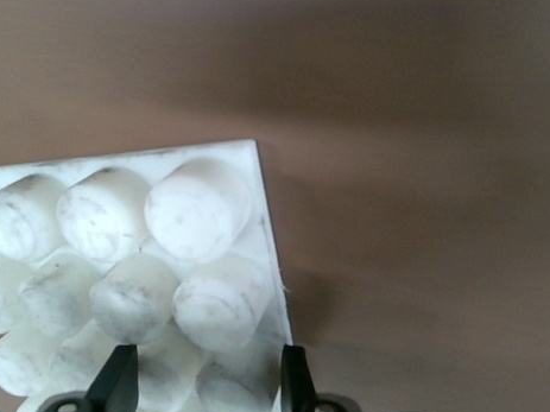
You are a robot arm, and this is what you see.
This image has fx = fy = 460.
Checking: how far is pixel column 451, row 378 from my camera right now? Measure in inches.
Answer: 6.1 inches
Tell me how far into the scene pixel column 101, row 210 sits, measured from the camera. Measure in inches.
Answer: 5.4 inches
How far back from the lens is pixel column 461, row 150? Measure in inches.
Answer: 5.0 inches
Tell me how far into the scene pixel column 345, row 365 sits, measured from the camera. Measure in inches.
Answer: 6.5 inches
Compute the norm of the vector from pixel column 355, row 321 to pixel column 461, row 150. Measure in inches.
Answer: 2.6 inches
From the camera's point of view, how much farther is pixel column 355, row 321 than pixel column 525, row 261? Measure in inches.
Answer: 0.9 inches
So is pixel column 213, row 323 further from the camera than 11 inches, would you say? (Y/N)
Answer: N
